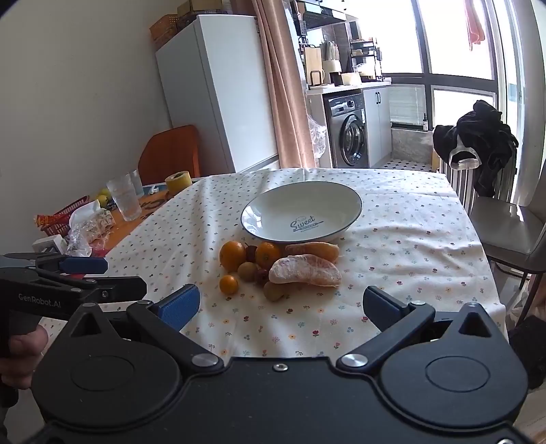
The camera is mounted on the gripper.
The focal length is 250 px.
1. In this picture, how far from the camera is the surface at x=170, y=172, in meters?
1.302m
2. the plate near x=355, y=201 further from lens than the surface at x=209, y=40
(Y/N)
N
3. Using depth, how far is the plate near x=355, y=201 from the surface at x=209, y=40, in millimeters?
1073mm
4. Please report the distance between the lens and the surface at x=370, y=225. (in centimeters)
40.4cm
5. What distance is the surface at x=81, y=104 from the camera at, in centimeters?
96.7cm
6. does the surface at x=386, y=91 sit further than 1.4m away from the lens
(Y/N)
Y
